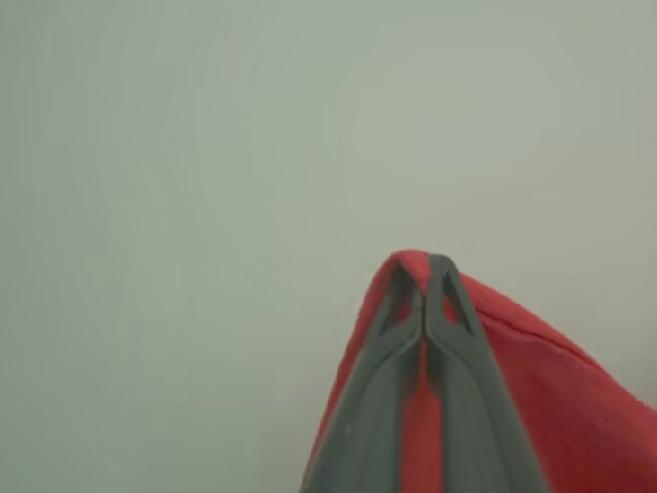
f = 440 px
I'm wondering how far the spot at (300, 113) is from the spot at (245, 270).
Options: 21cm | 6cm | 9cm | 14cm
9cm

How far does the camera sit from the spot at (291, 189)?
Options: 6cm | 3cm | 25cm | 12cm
25cm

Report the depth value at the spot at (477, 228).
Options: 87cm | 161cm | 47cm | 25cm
25cm

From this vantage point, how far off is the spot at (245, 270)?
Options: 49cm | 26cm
26cm

